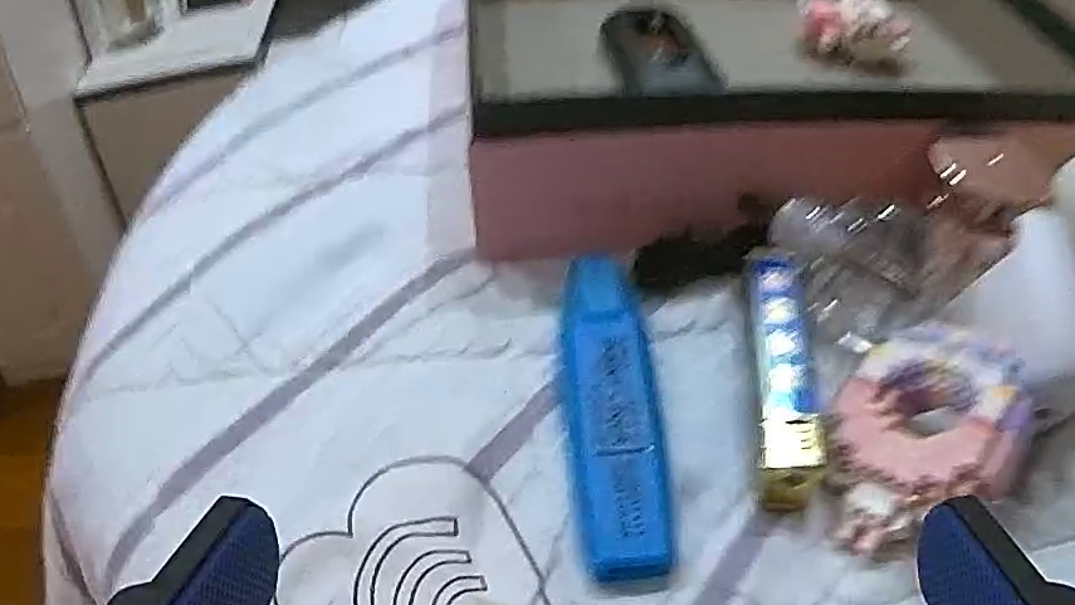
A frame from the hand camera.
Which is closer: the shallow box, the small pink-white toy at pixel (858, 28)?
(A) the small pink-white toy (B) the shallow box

(B) the shallow box

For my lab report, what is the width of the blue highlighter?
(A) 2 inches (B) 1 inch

(B) 1 inch

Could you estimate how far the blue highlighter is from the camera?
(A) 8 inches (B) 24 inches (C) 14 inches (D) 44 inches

(A) 8 inches

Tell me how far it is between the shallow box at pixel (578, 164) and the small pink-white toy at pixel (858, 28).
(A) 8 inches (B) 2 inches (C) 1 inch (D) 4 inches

(A) 8 inches

